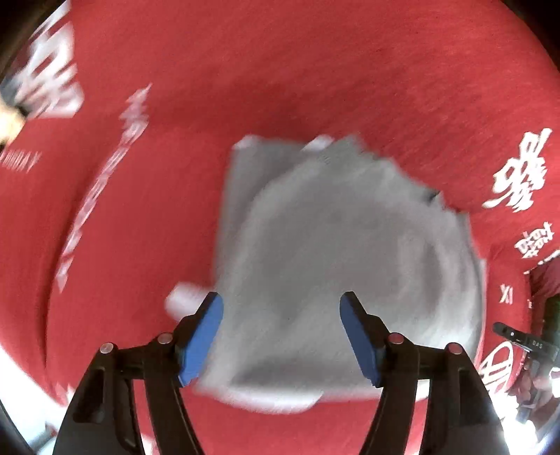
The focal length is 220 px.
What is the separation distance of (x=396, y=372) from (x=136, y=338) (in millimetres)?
244

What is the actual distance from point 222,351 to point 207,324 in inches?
4.08

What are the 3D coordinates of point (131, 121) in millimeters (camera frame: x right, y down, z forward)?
(-237, -184, 248)

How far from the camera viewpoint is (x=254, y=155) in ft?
0.83

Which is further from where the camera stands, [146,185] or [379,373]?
[146,185]

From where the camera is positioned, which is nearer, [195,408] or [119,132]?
[195,408]

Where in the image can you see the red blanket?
[315,77]

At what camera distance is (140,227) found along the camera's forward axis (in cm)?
21.3

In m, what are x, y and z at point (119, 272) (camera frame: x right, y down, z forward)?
(-0.185, 0.040, 0.196)

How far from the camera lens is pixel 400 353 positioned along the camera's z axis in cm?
6.5

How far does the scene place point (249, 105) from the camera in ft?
0.85

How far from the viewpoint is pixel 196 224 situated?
22.5cm

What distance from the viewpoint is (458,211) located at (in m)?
0.30

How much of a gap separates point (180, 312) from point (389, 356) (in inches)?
7.78

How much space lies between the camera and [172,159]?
24.4 cm

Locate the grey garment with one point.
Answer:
(336, 259)

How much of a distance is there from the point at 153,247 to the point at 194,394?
169mm

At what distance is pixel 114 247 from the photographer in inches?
7.91

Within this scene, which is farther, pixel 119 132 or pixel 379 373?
pixel 119 132
